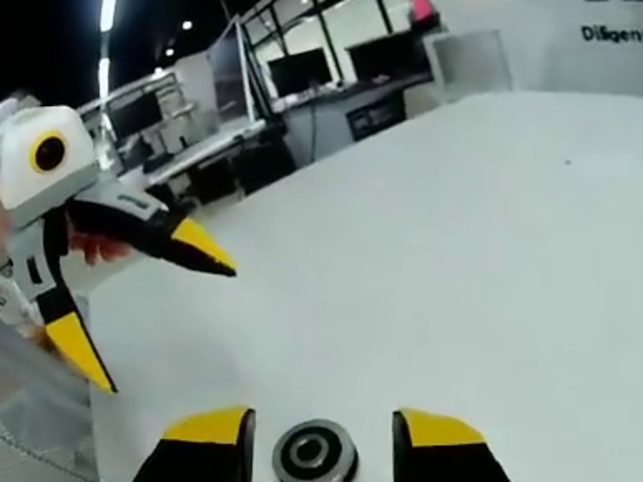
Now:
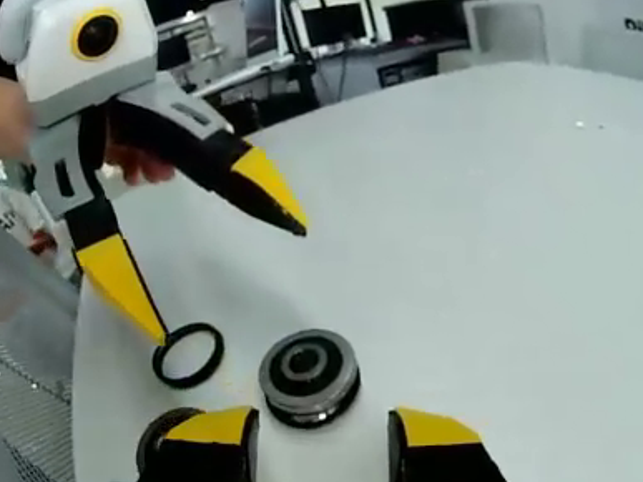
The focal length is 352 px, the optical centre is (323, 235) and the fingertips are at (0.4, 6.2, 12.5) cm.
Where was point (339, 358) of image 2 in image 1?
[339, 445]
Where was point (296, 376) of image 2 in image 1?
[304, 463]
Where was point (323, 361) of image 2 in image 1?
[325, 449]
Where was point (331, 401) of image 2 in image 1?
[336, 480]
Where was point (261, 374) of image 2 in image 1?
[274, 461]
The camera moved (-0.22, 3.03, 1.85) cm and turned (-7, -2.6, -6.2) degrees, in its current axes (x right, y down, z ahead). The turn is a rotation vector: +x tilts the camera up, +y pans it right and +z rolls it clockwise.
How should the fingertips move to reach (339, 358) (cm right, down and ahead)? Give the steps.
In image 1: (339, 445)
Lens distortion: too large to triangulate
Estimated depth ≈ 13.9 cm
Right of the camera ≈ 0.7 cm
Down from the camera ≈ 5.1 cm
From the fingertips = (right, down, depth) - fingertips = (0.7, 5.1, 13.9) - (0.4, 6.2, 12.5) = (0.3, -1.1, 1.4) cm
Between the fingers? maybe
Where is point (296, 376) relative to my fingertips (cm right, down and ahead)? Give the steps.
In image 1: (304, 463)
Lens distortion: too large to triangulate
Estimated depth ≈ 13.4 cm
Right of the camera ≈ -1.1 cm
Down from the camera ≈ 5.7 cm
From the fingertips = (right, down, depth) - fingertips = (-1.1, 5.7, 13.4) - (0.4, 6.2, 12.5) = (-1.5, -0.5, 0.9) cm
Between the fingers? maybe
